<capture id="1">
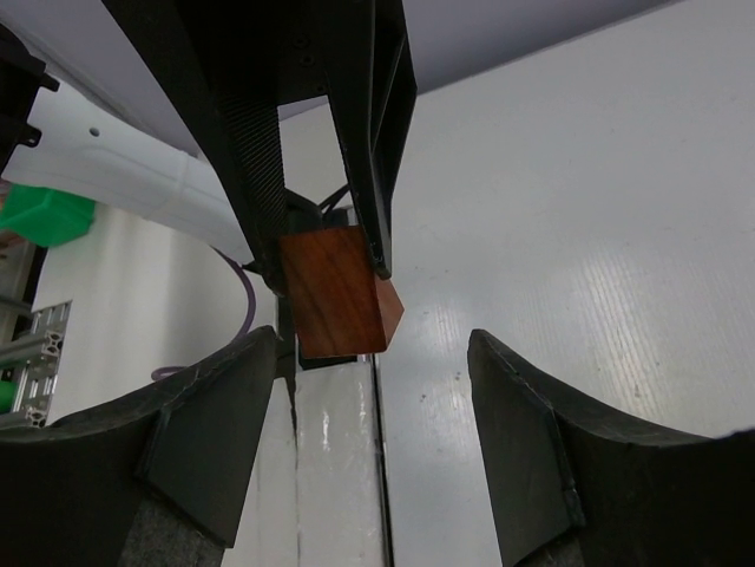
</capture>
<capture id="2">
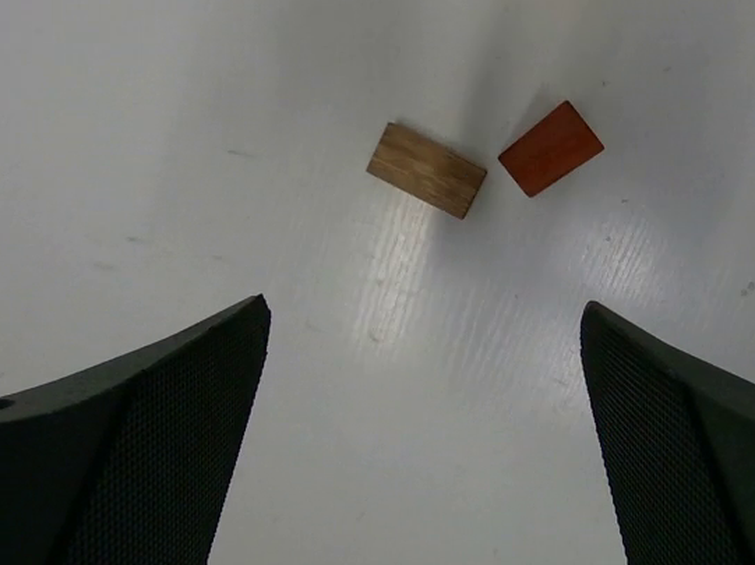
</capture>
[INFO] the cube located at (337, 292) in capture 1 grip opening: 0.03 m
